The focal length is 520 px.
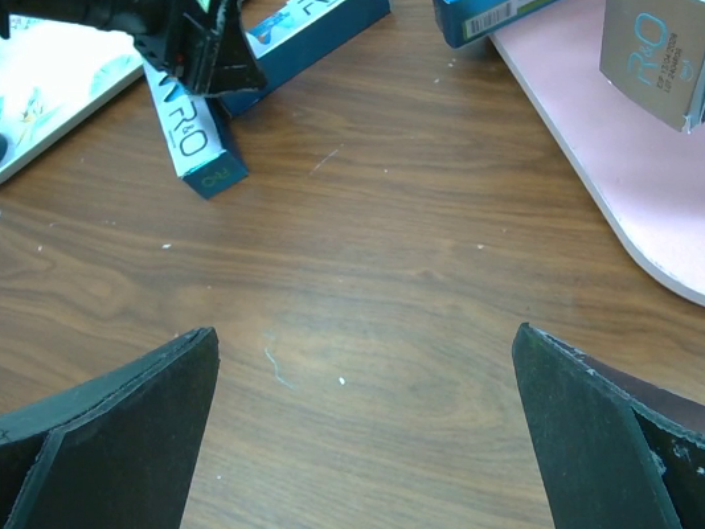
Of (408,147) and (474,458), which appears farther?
(408,147)

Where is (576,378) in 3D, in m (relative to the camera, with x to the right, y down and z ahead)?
(0.045, 0.023, 0.102)

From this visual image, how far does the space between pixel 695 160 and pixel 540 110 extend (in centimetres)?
11.1

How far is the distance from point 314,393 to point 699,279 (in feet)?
0.847

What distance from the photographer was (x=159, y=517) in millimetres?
108

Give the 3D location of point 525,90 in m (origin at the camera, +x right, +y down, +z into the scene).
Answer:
(0.135, -0.135, 0.401)

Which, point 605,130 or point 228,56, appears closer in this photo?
point 605,130

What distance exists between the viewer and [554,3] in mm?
414

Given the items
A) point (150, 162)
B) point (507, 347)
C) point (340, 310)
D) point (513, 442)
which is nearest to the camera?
point (513, 442)

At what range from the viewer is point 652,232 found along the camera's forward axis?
0.318 m

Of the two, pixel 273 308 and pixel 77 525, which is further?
pixel 273 308

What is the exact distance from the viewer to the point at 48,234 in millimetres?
526

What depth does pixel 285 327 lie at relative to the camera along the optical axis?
1.322 feet

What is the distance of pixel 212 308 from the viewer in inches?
16.93

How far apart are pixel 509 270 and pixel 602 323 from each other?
70 millimetres

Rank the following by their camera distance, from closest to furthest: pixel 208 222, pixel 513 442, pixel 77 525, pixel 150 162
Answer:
pixel 77 525 < pixel 513 442 < pixel 208 222 < pixel 150 162

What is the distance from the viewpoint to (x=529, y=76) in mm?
394

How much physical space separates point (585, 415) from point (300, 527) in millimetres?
291

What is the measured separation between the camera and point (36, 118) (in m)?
0.602

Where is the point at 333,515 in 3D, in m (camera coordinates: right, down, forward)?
(-0.012, 0.164, 0.336)

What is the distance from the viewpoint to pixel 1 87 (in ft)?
2.137

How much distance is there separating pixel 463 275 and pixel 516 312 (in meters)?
0.046

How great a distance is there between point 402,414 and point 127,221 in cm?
32.3
